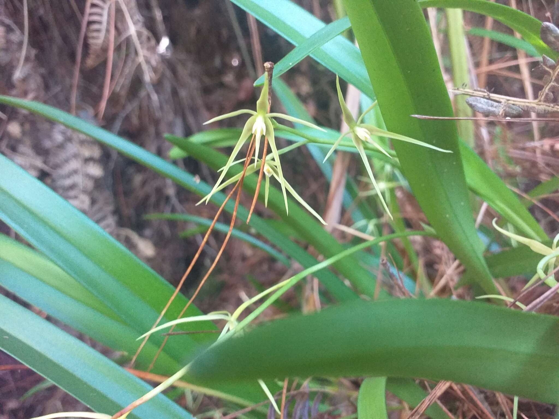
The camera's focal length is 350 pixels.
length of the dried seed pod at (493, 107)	3 centimeters
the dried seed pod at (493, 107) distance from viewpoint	16 centimeters
